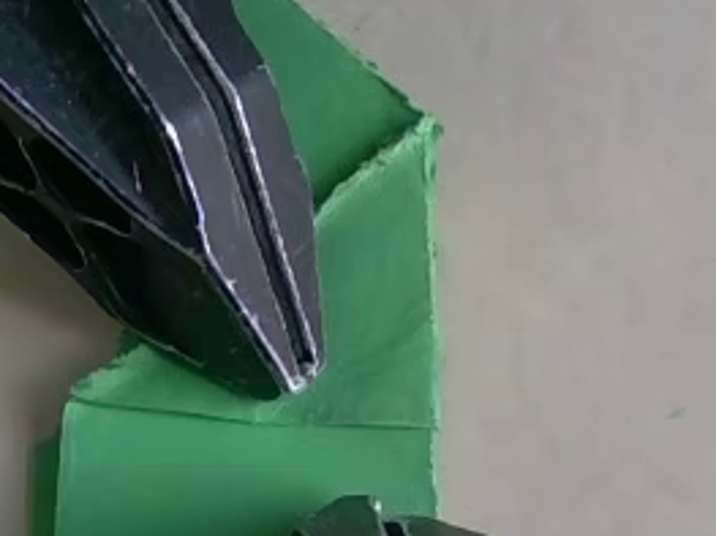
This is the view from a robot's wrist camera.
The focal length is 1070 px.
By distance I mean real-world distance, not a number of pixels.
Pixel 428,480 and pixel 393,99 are 4.5cm apart.
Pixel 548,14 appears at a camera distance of 13.9cm.
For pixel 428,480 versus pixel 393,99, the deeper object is pixel 393,99.
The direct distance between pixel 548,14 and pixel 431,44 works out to 1.7cm.
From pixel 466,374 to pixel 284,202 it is 2.7cm.
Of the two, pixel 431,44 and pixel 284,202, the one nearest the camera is pixel 284,202.
